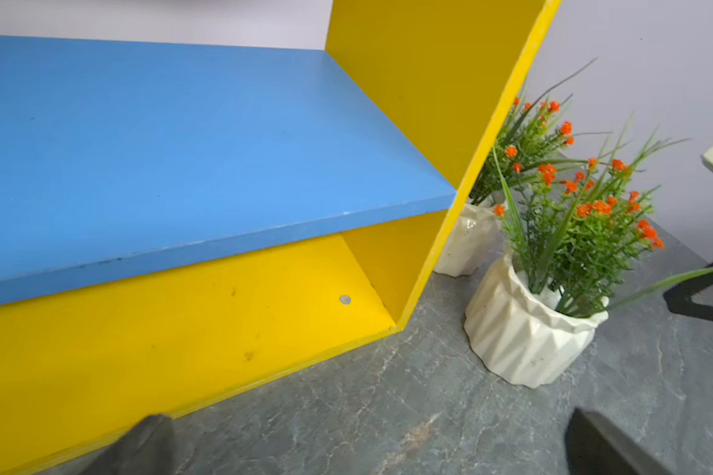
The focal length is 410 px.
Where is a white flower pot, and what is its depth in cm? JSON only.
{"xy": [476, 232], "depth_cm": 37.8}
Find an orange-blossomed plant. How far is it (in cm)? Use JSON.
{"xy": [580, 232], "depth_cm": 28.2}
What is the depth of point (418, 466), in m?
0.27
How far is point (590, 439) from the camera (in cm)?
8.5
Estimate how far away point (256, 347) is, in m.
0.29
